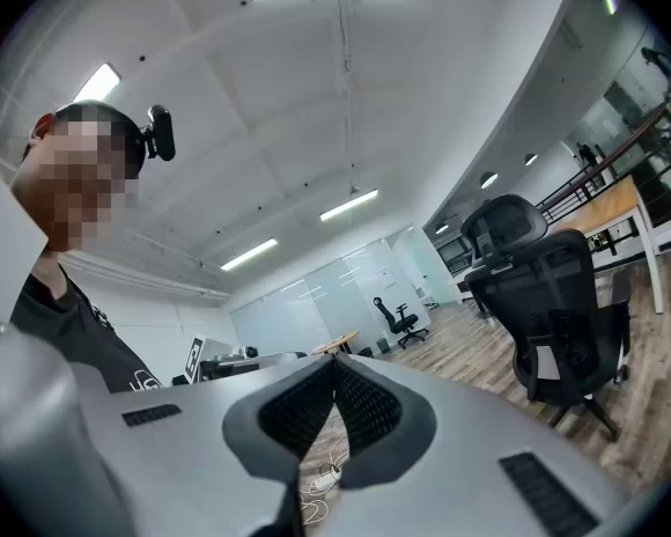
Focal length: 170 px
<question>How far does pixel (363,171) sit from pixel (420,362) (meters)? Reply in plain English.</question>
<answer>I'd say 3.79 meters.</answer>
<question>How far does pixel (219,200) sit from pixel (229,140) (meters)? Reply in plain English.</question>
<answer>I'd say 1.15 meters.</answer>
<question>How far does pixel (442,145) sit from pixel (358,285) (meters)? Reply in plain English.</question>
<answer>I'd say 3.32 meters.</answer>
